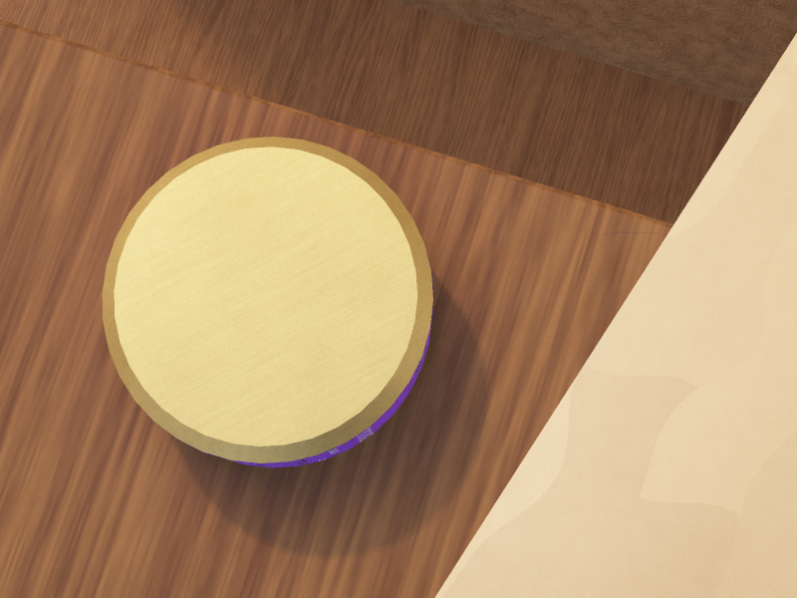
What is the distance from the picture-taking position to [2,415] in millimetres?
343

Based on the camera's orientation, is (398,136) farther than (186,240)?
Yes

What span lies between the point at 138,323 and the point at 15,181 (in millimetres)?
74

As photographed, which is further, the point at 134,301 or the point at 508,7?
the point at 508,7

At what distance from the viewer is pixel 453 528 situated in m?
0.337

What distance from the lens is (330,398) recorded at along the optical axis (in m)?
0.308

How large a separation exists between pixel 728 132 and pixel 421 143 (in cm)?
28.3

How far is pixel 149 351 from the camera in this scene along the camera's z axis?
311 millimetres

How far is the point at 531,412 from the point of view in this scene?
34.2cm

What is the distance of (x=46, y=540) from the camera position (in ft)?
1.107

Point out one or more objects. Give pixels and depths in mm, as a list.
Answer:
- can (269, 302): 312 mm

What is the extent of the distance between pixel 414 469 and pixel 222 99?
0.394ft

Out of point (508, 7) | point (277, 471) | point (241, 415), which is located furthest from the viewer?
point (508, 7)

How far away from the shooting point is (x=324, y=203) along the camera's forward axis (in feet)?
1.039

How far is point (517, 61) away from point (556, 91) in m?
0.046

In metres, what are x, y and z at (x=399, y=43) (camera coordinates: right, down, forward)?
(0.001, -0.239, 1.158)

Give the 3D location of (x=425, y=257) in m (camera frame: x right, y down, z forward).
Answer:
(0.007, -0.011, 0.317)

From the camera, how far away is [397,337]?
1.019 ft
